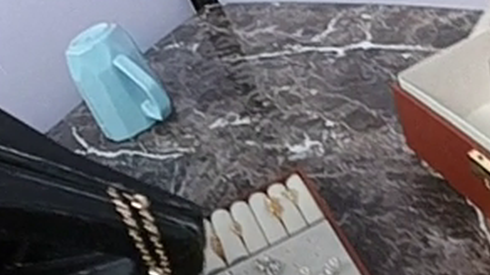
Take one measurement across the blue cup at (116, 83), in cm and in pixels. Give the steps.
Real span ≈ 12.3 cm
Edges: (85, 30), (144, 130)
Span in pixels = √((144 − 85)² + (130 − 30)²) = 116 px
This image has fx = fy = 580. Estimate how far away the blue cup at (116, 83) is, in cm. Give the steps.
Distance = focal length × real span ÷ span in pixels = 580 × 12.3 ÷ 116 = 61.5 cm
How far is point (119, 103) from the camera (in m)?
0.575
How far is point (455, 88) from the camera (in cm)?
39.2
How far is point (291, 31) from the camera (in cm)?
64.6
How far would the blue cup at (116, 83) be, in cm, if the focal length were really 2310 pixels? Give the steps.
Distance = focal length × real span ÷ span in pixels = 2310 × 12.3 ÷ 116 = 244.9 cm
